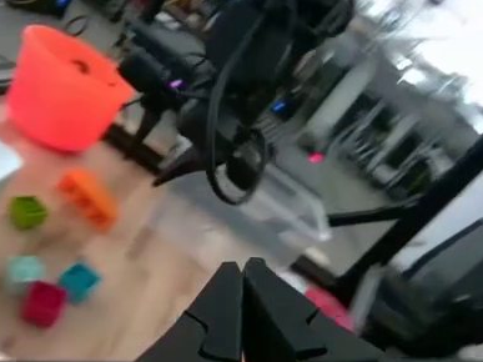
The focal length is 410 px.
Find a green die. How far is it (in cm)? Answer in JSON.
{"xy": [28, 210], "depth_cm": 44.6}
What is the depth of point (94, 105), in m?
0.584
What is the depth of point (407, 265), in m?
2.550
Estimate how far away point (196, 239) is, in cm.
59.4
